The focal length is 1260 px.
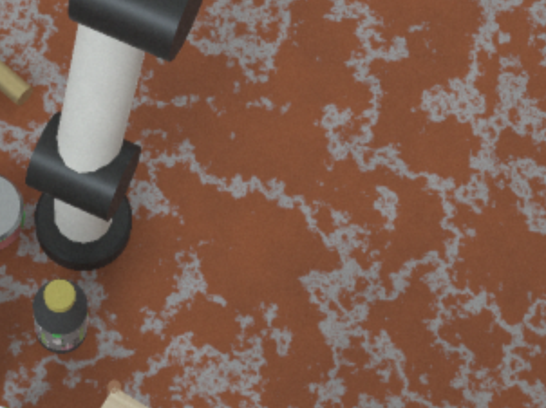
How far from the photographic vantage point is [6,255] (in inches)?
53.28

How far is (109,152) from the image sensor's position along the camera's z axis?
116.8cm

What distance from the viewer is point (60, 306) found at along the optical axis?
1.214 meters

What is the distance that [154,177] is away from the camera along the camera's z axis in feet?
4.630

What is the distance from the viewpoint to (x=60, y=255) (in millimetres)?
1328
